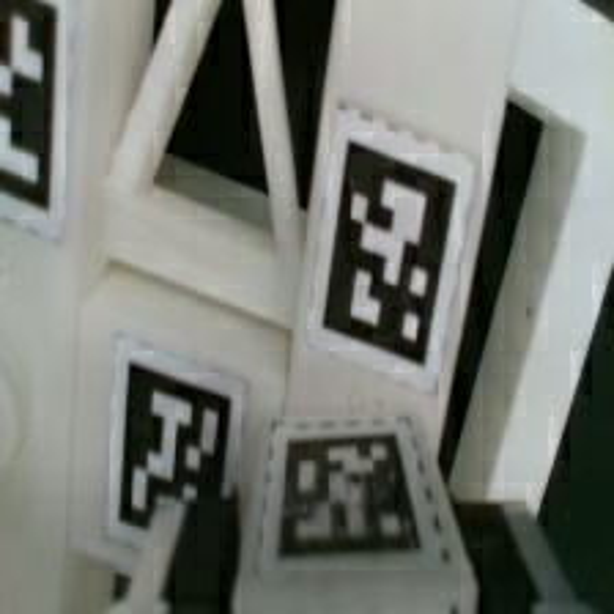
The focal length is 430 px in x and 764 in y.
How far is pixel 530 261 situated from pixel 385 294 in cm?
10.8

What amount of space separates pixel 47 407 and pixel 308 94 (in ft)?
0.381

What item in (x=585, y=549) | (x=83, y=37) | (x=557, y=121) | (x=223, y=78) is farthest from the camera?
(x=585, y=549)

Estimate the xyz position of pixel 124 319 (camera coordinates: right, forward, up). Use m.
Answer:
(-0.035, 0.082, -0.002)

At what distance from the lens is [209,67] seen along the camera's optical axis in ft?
0.558

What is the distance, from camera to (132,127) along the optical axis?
0.083 m

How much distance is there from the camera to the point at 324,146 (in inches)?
2.99

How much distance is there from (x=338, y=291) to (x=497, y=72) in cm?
3.4

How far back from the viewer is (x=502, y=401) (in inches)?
6.50

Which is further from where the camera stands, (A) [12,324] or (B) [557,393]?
(B) [557,393]

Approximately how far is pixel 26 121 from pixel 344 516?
6.6cm

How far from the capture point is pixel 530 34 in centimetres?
13.6

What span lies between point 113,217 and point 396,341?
5.6cm

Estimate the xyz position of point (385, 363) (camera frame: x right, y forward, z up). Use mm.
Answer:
(14, 81, -6)

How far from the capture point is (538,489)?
0.537 feet

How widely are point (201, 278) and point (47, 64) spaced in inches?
1.31

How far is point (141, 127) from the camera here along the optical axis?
0.083 meters

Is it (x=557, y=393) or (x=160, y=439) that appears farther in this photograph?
(x=557, y=393)

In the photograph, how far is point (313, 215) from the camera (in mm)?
78

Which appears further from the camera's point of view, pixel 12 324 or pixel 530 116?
pixel 530 116

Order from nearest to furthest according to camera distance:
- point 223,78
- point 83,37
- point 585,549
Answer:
point 83,37 < point 223,78 < point 585,549

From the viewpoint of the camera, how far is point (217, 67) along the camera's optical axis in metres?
0.170

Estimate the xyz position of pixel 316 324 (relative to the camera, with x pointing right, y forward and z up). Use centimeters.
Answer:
(0.1, 8.1, -0.2)
